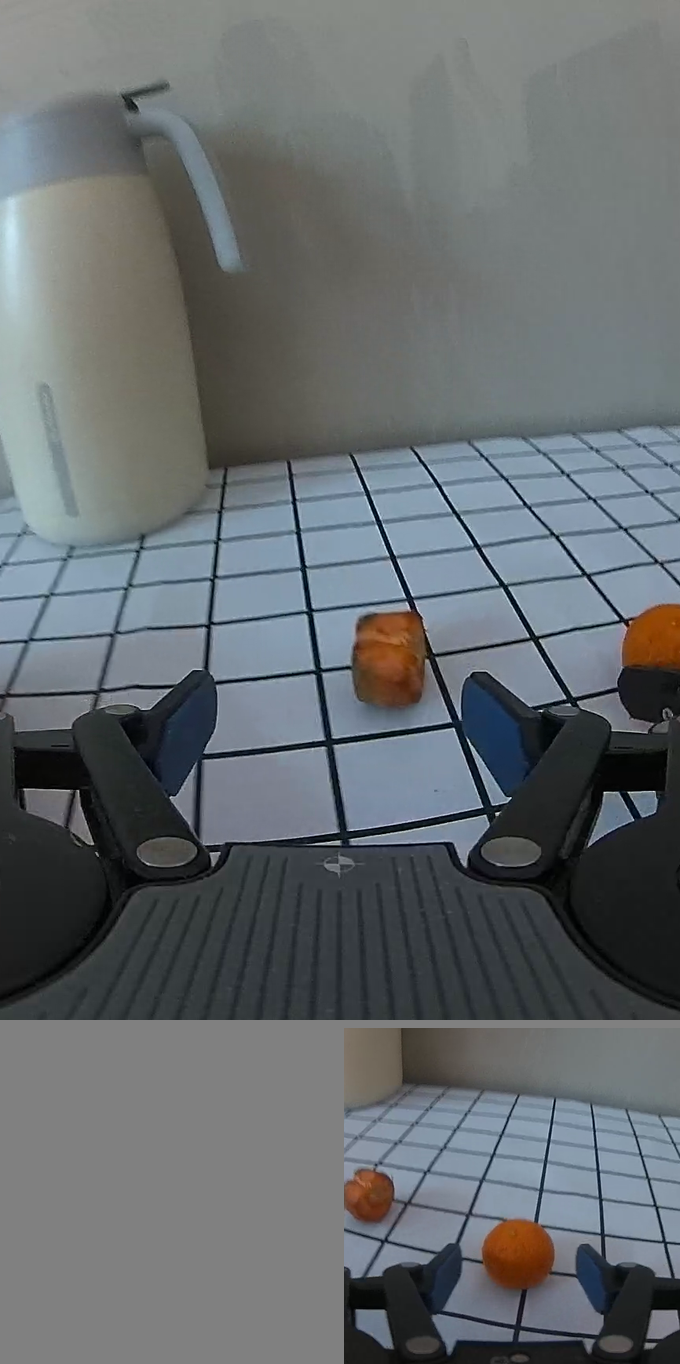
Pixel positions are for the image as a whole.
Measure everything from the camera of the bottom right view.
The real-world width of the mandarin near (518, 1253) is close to 1.5 in.
